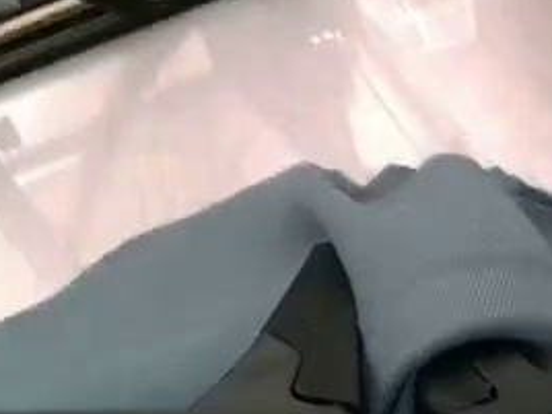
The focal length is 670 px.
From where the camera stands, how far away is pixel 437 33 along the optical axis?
18.11 inches

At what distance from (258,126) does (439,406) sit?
39.8cm

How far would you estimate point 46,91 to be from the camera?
0.587 meters

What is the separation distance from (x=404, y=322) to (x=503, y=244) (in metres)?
0.023

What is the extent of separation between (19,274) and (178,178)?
114 millimetres

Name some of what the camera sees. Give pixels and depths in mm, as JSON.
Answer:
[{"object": "garment", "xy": [480, 307], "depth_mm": 77}]

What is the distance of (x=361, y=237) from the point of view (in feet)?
0.332

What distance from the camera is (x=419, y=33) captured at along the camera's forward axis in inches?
18.41

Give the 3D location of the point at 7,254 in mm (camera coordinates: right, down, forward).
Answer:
(-175, 30, 437)

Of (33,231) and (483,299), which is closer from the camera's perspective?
(483,299)

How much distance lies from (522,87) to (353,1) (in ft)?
0.618

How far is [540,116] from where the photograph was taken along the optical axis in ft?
1.216

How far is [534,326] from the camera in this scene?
0.249 feet

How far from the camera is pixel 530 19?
1.439 ft

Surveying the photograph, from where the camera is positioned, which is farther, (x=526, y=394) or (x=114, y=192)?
(x=114, y=192)

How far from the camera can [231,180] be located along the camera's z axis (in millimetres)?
419

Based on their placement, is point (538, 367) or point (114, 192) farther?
point (114, 192)

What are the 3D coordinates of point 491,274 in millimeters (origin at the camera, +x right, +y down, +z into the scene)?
(27, 8, 84)
